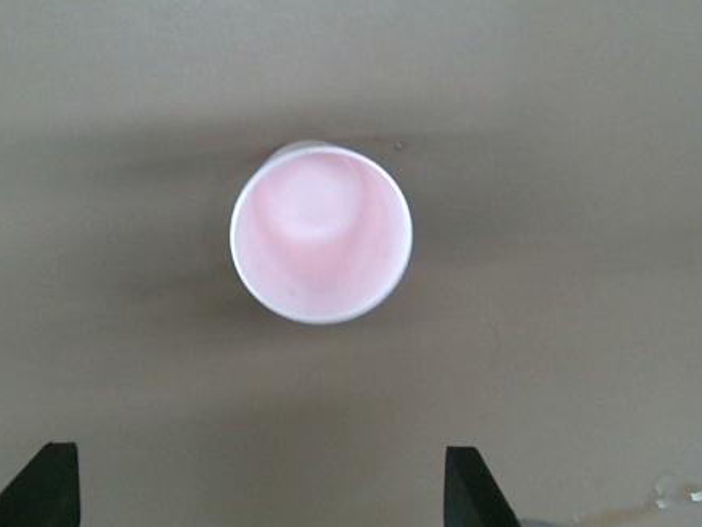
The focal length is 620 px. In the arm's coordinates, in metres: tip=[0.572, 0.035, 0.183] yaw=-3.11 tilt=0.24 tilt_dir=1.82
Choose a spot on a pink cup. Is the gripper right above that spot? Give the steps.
Pink cup: at (318, 233)
Spot straight below the gripper: (265, 288)
Error right in the picture ~ 0.029 m
Error up in the picture ~ 0.002 m
Picture right, in the arm's axes = (cos(yaw), sin(yaw)) = (cos(-3.11), sin(-3.11)) = (-1.000, -0.032)
Picture up, in the arm's axes = (-sin(yaw), cos(yaw)) = (0.032, -1.000)
Move = error right * picture right + error up * picture up = 0.029 * (-1.000, -0.032) + 0.002 * (0.032, -1.000) = (-0.029, -0.003) m
Target = tip + move = (0.572, 0.035) + (-0.029, -0.003) = (0.543, 0.032) m
Length of the move = sqrt((-0.029)**2 + (-0.003)**2) = 0.029 m
Lined up (within 0.02 m)? 0.029 >= 0.02, so no
